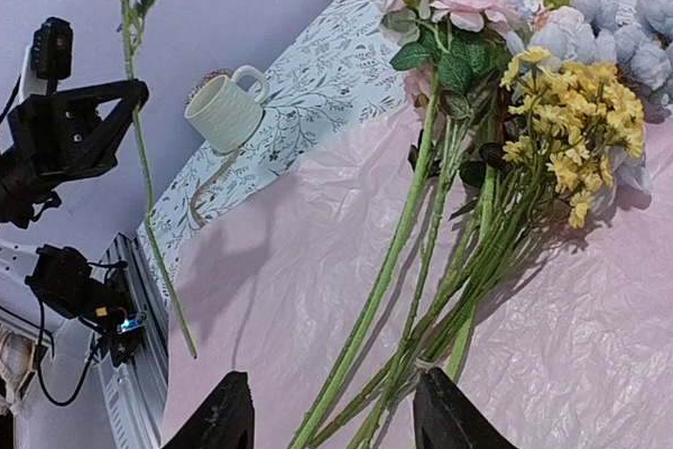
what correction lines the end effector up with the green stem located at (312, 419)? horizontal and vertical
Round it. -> left by 1 cm, down by 17 cm
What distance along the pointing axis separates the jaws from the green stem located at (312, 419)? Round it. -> 9 cm
